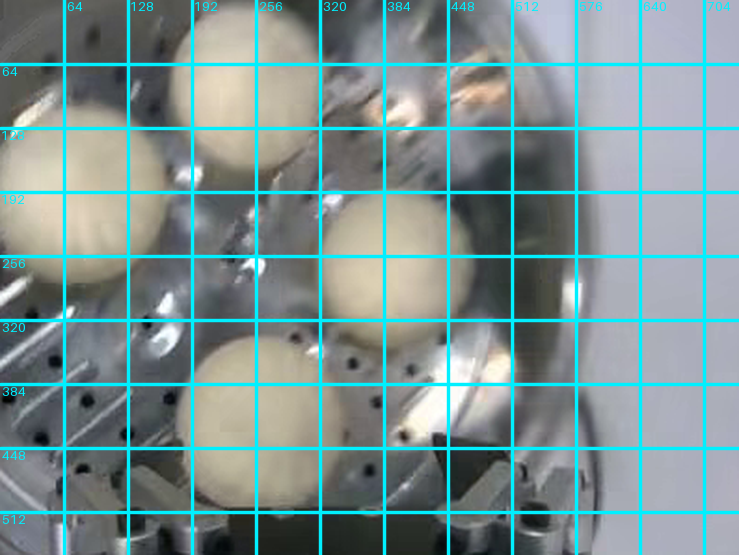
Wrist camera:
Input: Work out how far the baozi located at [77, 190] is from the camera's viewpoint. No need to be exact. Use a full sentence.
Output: Measured from the camera, the baozi located at [77, 190] is 233 mm away.
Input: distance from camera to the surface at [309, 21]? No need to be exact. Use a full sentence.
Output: The surface at [309, 21] appears at a camera distance of 324 mm.
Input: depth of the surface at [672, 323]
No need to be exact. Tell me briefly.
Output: The depth of the surface at [672, 323] is 554 mm.
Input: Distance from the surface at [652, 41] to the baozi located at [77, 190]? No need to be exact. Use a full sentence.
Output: The vector from the baozi located at [77, 190] to the surface at [652, 41] has a length of 543 mm.
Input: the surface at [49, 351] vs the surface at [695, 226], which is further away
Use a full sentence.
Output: Of the surface at [49, 351] and the surface at [695, 226], the one sitting further away is the surface at [695, 226].
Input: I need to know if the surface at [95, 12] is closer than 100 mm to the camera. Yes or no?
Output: No.
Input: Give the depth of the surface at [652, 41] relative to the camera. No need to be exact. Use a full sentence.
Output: By my estimate, the surface at [652, 41] is 596 mm from the camera.
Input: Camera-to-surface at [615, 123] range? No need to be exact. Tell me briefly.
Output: The depth of the surface at [615, 123] is 564 mm.
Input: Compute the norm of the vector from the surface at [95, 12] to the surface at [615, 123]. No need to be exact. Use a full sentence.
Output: Measured in 3D, the distance from the surface at [95, 12] to the surface at [615, 123] is 437 mm.
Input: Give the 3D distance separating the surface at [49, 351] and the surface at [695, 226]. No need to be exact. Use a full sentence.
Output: Measured in 3D, the distance from the surface at [49, 351] to the surface at [695, 226] is 536 mm.
